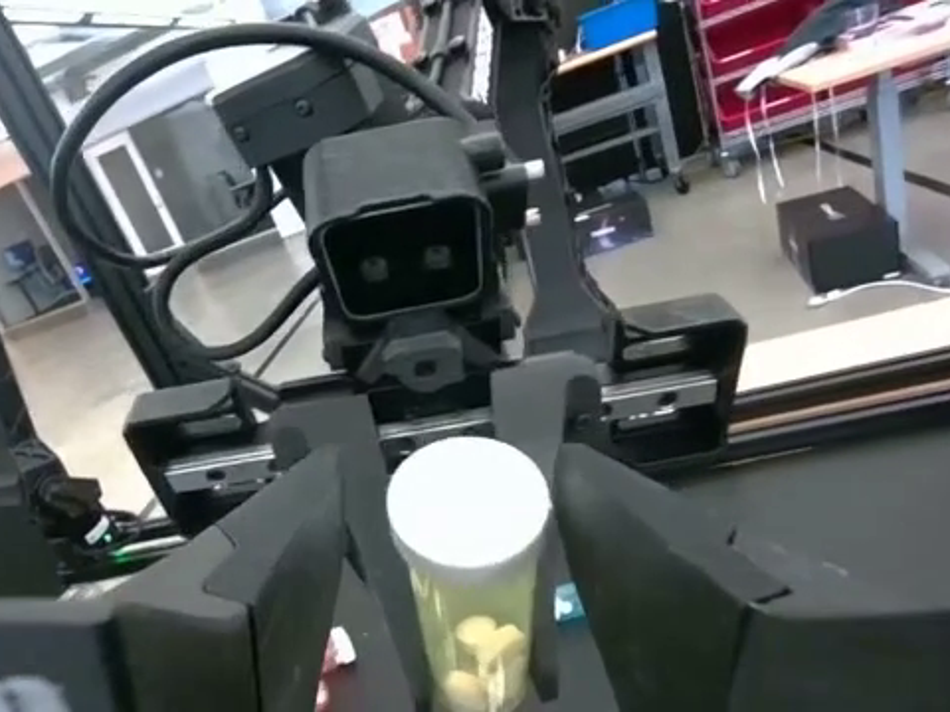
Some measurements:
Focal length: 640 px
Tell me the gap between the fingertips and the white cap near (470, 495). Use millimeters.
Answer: Roughly 7 mm.
